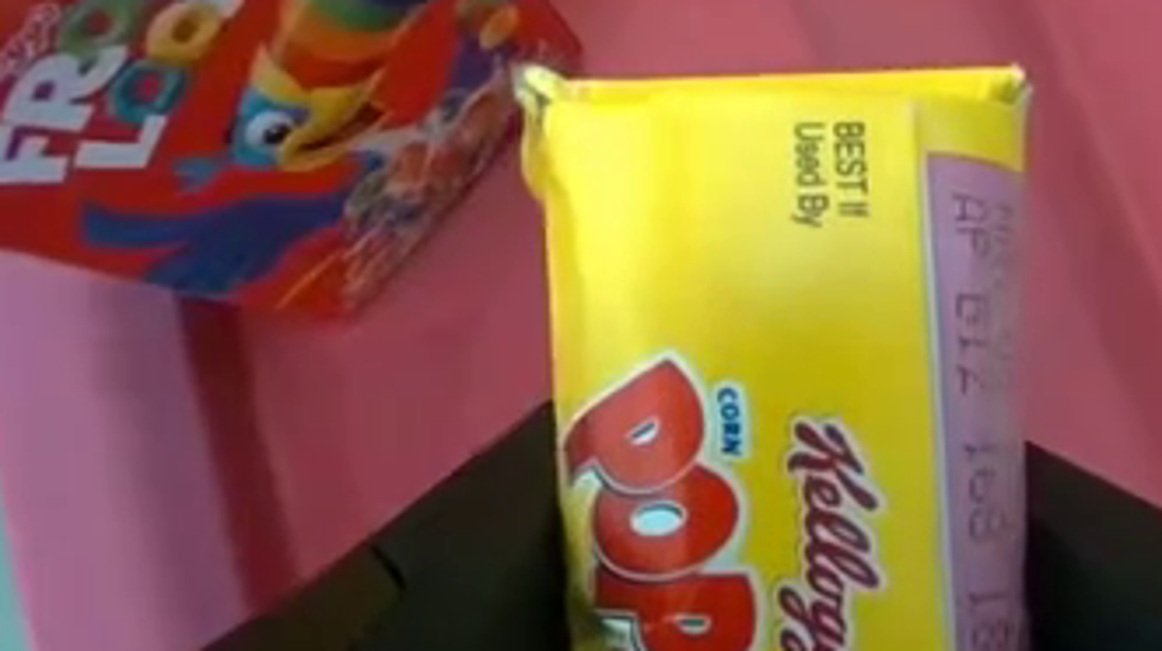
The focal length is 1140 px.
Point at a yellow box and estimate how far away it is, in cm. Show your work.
Pixel: (782, 211)
Edge pixels: (560, 477), (1018, 462)
Apparent size = √((1018 - 560)² + (477 - 462)²) = 458 px
Physical size ≈ 3.2 cm
Depth = focal length · physical size / apparent size = 1140 · 3.2 / 458 = 8.0 cm
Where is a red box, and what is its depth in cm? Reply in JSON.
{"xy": [106, 12], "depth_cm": 12.1}
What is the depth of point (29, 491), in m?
0.195
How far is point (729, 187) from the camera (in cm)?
7.9
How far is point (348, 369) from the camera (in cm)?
21.9
